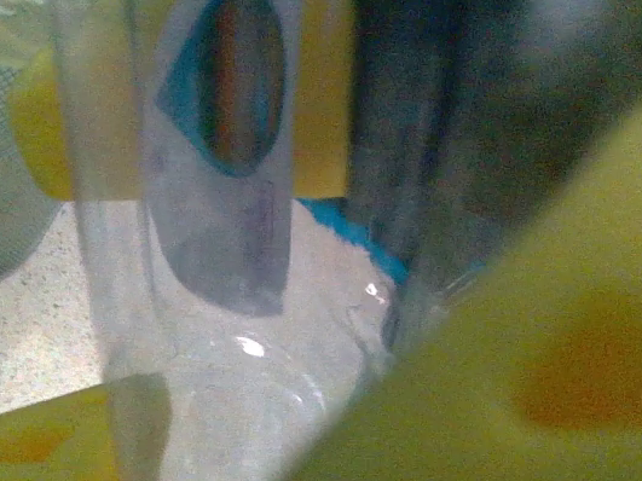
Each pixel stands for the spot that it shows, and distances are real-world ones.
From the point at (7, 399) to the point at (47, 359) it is 1.5 in.
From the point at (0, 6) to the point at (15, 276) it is 11.3 in.
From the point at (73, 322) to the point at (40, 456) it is 14.1 in.
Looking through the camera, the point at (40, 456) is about 2.8 in away.
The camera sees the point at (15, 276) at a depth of 14.9 in.
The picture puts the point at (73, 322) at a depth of 15.3 in.
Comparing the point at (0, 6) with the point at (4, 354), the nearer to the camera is the point at (0, 6).
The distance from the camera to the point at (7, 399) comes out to 12.8 in.
